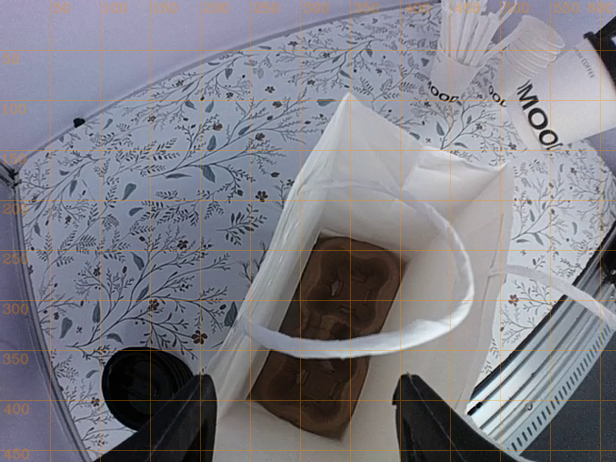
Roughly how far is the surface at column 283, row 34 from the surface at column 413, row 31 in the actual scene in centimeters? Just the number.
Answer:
29.8
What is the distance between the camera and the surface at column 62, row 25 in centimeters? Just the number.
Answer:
35.1
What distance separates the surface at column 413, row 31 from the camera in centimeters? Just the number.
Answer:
63.3
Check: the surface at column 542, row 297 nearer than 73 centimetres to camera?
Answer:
yes
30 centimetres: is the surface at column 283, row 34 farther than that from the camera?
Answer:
yes
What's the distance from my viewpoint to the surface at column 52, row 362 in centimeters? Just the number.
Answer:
34.4
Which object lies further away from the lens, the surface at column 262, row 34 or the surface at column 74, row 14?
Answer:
surface at column 262, row 34
